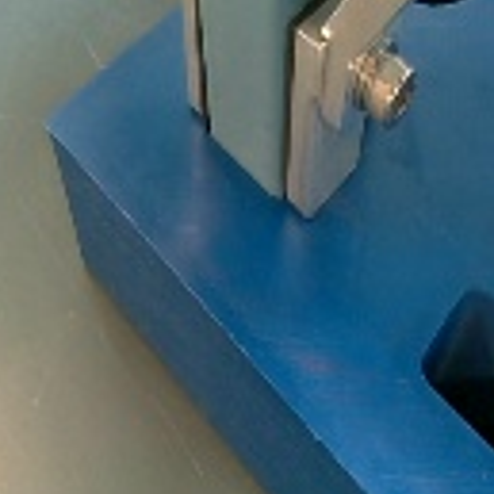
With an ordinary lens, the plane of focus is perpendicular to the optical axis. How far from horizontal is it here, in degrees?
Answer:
around 35°
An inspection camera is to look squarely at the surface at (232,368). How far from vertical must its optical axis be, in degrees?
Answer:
around 87°
